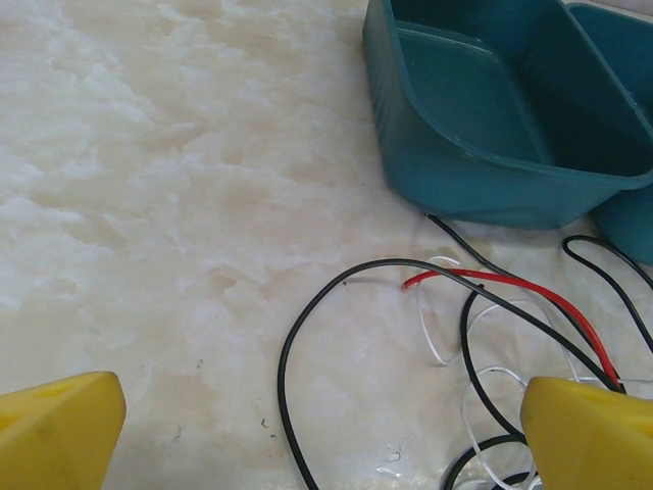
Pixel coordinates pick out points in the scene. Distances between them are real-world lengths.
distance from the spot at pixel (56, 188) to the spot at pixel (63, 22): 14 cm
estimated depth of the spot at pixel (44, 268): 18 cm
3D distance between the spot at pixel (66, 388) and the spot at pixel (47, 159): 17 cm
the spot at pixel (66, 388) z distance from camera: 8 cm
sensor-to-spot at pixel (47, 159) distance: 21 cm
camera distance difference the spot at pixel (634, 353) vs the spot at pixel (56, 188): 4 cm
which nearer the spot at pixel (601, 177) or the spot at pixel (63, 22): The spot at pixel (601, 177)
